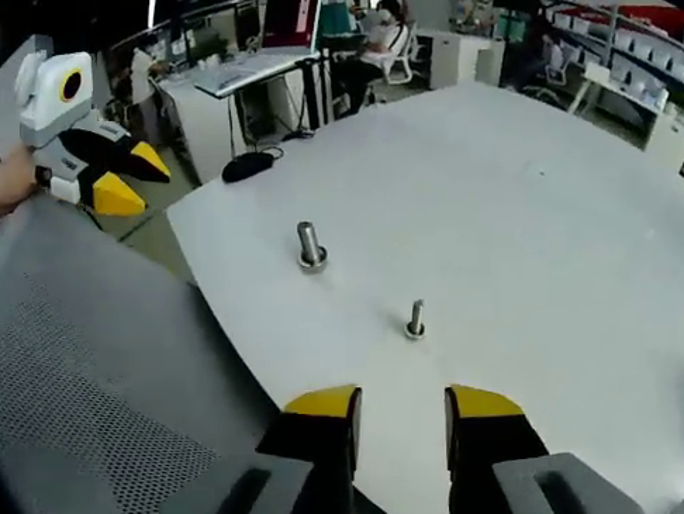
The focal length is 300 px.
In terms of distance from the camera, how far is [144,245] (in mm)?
1786

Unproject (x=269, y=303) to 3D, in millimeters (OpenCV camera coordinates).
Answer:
(-88, 55, 347)

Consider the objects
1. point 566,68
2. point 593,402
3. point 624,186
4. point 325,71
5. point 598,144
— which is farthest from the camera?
point 566,68

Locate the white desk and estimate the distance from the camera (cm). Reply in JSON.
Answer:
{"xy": [552, 214], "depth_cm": 39.2}

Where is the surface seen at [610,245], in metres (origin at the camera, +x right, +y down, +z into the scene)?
(0.421, -0.018, 0.330)

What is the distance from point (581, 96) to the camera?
6.326ft

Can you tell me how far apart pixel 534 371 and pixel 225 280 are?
0.387 metres

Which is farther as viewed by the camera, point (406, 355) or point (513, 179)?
point (513, 179)

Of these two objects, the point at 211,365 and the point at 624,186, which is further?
the point at 624,186

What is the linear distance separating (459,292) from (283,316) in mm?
204

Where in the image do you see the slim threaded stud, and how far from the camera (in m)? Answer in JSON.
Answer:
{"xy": [415, 320], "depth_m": 0.270}

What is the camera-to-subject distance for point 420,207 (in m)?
0.432

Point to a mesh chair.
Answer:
(86,383)

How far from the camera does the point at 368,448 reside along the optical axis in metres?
0.223

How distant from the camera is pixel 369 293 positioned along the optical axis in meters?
0.338

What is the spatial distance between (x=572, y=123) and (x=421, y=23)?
5023 mm

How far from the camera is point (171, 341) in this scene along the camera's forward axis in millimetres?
303

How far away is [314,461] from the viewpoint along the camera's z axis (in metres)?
0.064

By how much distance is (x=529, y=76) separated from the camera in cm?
302.2

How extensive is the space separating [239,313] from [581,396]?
1.302 ft
